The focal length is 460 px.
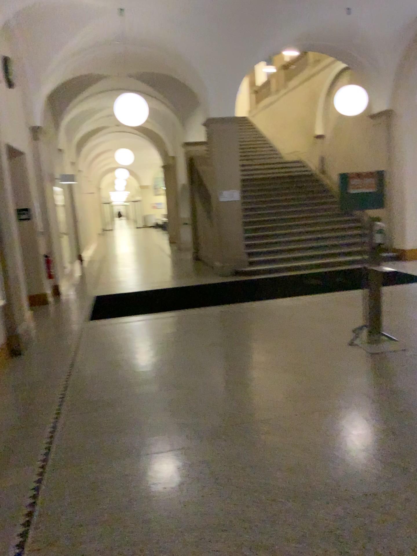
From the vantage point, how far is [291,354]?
4.75 m

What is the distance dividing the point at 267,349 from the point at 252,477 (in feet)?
7.63

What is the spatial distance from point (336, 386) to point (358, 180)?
232 centimetres

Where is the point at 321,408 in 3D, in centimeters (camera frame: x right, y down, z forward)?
(86, 103, 349)

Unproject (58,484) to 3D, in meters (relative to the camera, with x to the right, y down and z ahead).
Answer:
(-0.89, 1.28, 2.76)

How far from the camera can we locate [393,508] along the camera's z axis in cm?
237

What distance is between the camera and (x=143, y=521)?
7.85 feet

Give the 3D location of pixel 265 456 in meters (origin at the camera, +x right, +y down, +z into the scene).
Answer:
(0.36, 1.16, 2.91)

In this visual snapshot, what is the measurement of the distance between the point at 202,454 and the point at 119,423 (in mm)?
797

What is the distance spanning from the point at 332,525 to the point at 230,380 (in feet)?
6.53

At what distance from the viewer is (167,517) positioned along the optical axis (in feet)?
7.92

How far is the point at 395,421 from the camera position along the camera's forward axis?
3.24 m

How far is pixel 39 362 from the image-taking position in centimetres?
500

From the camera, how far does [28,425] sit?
139 inches

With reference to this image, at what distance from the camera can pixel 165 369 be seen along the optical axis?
15.1 ft

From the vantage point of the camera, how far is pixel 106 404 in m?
3.83
